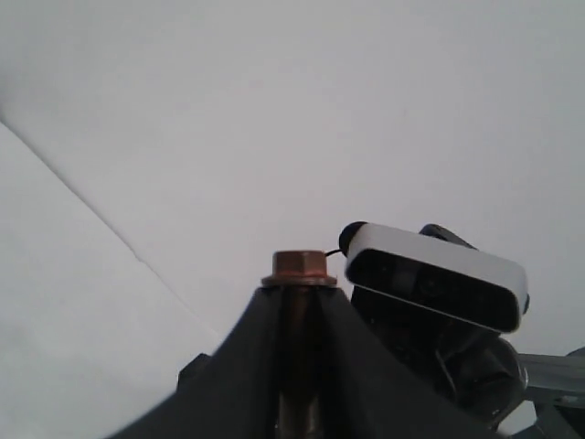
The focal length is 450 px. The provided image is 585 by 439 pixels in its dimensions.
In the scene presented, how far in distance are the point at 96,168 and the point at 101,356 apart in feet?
0.99

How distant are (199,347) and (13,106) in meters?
0.46

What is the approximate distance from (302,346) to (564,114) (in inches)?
26.67

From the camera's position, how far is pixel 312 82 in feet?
2.15

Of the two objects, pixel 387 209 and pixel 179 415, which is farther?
pixel 387 209

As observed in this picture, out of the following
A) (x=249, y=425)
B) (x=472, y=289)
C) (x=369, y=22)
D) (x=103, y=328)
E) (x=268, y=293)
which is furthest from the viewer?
(x=369, y=22)

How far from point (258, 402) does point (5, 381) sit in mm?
445

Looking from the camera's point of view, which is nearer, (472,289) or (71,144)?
(472,289)

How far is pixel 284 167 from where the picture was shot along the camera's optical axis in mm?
683

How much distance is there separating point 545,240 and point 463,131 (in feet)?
0.68

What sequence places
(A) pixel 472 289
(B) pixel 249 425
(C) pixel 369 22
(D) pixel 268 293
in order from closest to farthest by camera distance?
(B) pixel 249 425 < (D) pixel 268 293 < (A) pixel 472 289 < (C) pixel 369 22

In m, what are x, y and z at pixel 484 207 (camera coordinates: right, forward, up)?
(0.286, 0.679, -0.011)

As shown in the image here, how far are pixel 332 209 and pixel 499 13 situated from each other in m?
0.36

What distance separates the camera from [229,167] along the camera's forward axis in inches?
27.10

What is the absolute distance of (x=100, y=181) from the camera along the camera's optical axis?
70.6cm

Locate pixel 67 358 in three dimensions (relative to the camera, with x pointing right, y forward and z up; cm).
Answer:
(-23.9, 48.2, -16.7)

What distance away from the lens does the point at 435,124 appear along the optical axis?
65.9 centimetres

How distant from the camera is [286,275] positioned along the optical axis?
11.3 cm

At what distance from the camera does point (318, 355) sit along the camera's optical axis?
4.07 inches

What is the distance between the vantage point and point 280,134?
2.209ft

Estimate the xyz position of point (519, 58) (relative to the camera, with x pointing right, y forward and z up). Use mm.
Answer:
(315, 634, 196)

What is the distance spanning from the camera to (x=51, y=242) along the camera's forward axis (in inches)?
23.30

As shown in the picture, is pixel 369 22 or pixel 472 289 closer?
pixel 472 289
